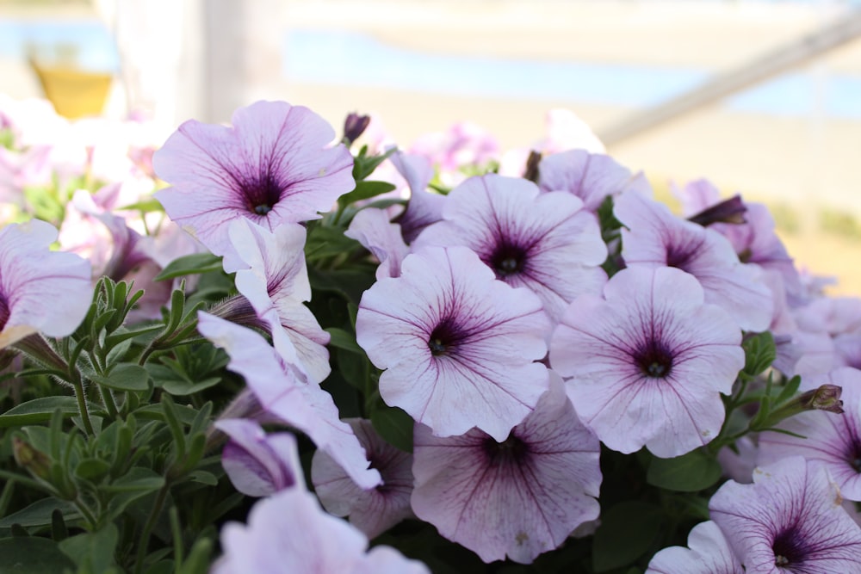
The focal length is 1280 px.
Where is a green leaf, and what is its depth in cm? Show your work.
Position in the image: (684, 472)
Edges: (646, 476), (720, 468)
Apparent size = √((720 - 646)² + (476 - 468)²) = 74 px
Real size ≈ 2.5 cm
Depth = focal length · real size / apparent size = 1280 · 2.5 / 74 = 43.2 cm
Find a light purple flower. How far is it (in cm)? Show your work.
Position in the image: (252, 170)
Edges: (156, 194), (349, 153)
Apparent size = √((349 - 156)² + (194 - 153)²) = 197 px
Real size ≈ 6.5 cm
Depth = focal length · real size / apparent size = 1280 · 6.5 / 197 = 42.2 cm
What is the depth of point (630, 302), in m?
0.418
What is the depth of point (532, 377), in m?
0.393
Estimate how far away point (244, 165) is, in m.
0.420
